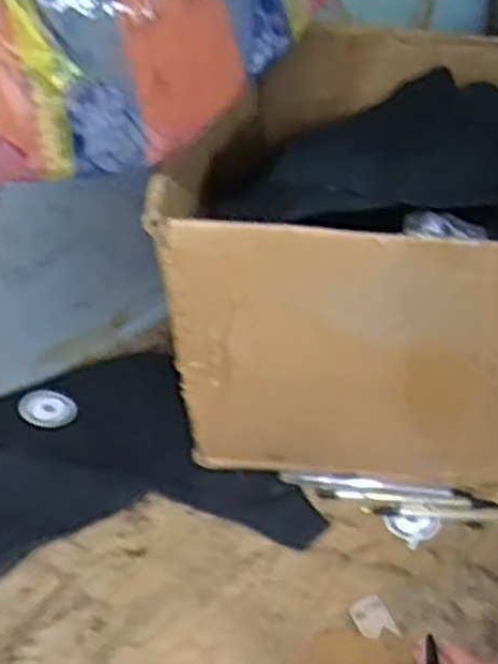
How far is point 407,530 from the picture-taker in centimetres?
61.7

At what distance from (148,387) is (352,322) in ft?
0.964

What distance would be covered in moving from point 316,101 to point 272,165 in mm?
154

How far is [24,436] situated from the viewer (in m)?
0.722

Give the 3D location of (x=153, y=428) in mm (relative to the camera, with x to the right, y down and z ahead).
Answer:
(-78, 81, 731)

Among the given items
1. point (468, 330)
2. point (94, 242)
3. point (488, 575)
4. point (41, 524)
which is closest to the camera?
point (468, 330)

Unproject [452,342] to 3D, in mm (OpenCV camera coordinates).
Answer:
(131, 7, 532)

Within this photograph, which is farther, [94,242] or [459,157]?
[94,242]

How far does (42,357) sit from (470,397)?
38.2 centimetres

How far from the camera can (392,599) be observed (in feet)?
1.880

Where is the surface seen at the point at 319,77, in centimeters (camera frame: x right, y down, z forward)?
(6.5, -23.3, 76.6)

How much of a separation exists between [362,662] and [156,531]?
7.22 inches

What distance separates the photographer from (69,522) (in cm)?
65.6

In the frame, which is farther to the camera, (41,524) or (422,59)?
(422,59)

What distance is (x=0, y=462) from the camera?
0.699 metres

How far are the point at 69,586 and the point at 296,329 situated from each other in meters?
0.241

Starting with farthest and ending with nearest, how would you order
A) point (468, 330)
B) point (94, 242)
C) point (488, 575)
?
point (94, 242) → point (488, 575) → point (468, 330)

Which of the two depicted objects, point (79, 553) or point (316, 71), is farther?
point (316, 71)

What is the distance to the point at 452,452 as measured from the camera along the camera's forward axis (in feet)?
2.024

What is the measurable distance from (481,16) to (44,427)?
0.784 m

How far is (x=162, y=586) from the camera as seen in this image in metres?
0.600

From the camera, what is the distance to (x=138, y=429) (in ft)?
2.401

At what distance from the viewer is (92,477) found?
27.23 inches
